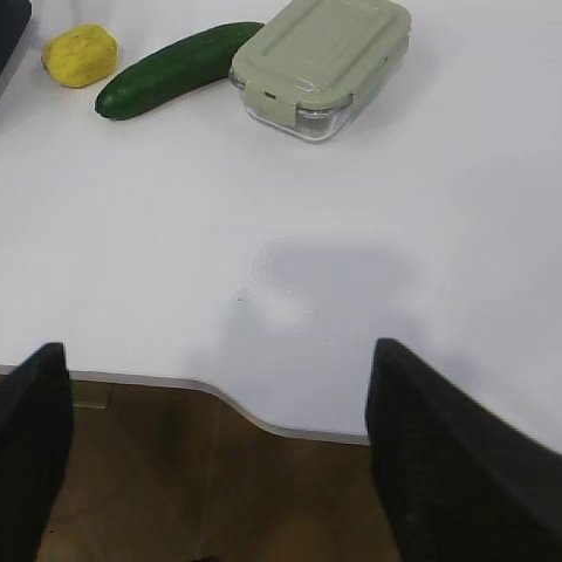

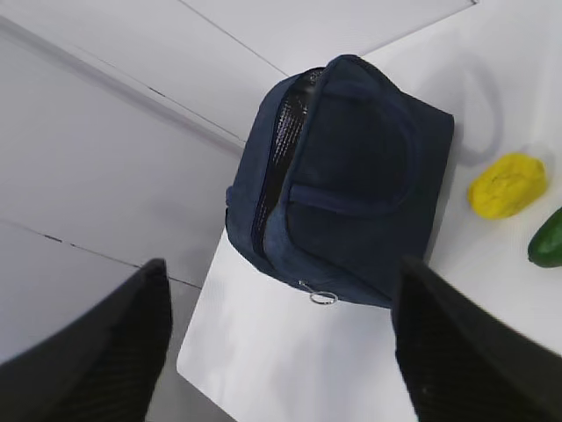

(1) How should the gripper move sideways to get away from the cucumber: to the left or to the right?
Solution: left
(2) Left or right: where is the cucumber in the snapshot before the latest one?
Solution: left
